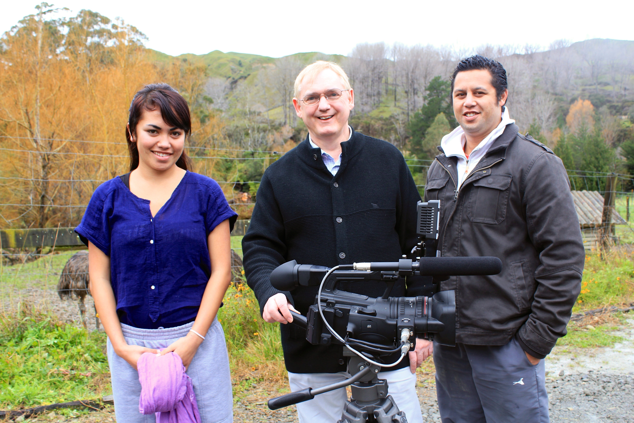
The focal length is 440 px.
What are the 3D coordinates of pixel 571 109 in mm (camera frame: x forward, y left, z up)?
(70375, -40561, 16254)

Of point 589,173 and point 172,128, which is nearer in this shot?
point 172,128

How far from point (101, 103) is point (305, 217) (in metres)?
13.8

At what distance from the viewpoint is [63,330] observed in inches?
185

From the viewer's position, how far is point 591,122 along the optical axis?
6250 centimetres

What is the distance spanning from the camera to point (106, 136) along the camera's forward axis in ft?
41.3

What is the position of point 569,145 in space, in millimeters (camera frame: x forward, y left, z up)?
(34719, -19818, 5146)

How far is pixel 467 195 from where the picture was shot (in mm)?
2156

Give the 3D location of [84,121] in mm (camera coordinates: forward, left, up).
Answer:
(13289, 6983, 2716)

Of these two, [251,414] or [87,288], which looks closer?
[251,414]

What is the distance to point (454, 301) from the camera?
1386 millimetres

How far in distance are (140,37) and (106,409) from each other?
65.6 feet

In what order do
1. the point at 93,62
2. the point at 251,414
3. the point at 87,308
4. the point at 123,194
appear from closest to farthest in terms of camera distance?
the point at 123,194
the point at 251,414
the point at 87,308
the point at 93,62

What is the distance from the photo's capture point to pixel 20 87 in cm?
1209

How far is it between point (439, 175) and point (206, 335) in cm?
146

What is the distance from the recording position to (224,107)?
176 ft

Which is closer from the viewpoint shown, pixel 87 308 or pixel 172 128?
pixel 172 128

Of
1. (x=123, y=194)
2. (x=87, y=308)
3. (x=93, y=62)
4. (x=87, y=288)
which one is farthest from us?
(x=93, y=62)

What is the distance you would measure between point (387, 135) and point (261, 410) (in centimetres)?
5109

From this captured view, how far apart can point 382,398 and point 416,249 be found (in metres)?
0.60

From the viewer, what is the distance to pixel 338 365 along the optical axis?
6.82ft

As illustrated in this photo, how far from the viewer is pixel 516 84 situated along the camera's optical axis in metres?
68.9

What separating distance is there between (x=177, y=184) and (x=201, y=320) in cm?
63
